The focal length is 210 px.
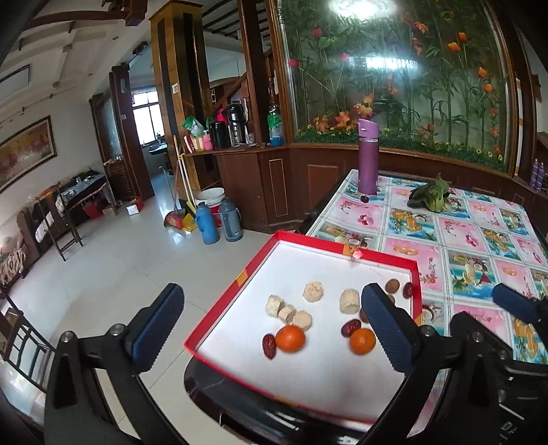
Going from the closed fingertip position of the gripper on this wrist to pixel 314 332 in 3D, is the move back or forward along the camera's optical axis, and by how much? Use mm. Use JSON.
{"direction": "forward", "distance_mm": 107}

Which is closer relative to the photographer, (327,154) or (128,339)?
(128,339)

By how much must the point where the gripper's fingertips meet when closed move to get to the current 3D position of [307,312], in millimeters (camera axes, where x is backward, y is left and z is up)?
(-119, -46, -76)

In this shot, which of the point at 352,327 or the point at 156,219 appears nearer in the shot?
the point at 352,327

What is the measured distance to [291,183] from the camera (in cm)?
165.0

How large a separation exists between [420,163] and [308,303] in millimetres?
1306

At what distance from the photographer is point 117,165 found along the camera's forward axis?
301.4 cm

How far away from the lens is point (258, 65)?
1.302 metres

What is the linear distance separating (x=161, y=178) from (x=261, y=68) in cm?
343.3

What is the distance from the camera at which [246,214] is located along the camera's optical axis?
6.010 ft

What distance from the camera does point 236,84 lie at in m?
1.608

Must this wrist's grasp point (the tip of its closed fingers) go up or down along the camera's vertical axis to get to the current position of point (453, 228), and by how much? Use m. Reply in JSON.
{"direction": "up", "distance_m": 0.029}

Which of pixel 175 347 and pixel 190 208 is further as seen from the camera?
pixel 190 208

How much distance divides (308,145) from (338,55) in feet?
2.366

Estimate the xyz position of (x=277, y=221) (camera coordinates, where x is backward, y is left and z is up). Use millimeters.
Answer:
(-1795, -46, 35)

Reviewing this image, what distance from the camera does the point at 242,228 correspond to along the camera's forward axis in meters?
1.941

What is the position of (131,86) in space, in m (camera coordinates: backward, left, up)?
(-3.393, 3.384, 3.359)

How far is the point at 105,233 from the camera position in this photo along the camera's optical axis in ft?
7.405

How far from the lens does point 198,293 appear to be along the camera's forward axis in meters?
1.307

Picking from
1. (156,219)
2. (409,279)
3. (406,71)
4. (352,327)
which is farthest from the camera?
(156,219)

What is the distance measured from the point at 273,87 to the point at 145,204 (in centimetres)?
266.5

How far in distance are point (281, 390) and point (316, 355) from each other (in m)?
0.060

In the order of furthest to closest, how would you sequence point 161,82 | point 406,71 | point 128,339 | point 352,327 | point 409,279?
point 161,82 → point 406,71 → point 409,279 → point 352,327 → point 128,339

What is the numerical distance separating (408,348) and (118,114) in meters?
3.859

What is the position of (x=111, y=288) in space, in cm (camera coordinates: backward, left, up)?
(-135.6, 136.8, -53.2)

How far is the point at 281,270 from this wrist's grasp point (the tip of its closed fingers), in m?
0.215

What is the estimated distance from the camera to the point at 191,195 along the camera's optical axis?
204.4 centimetres
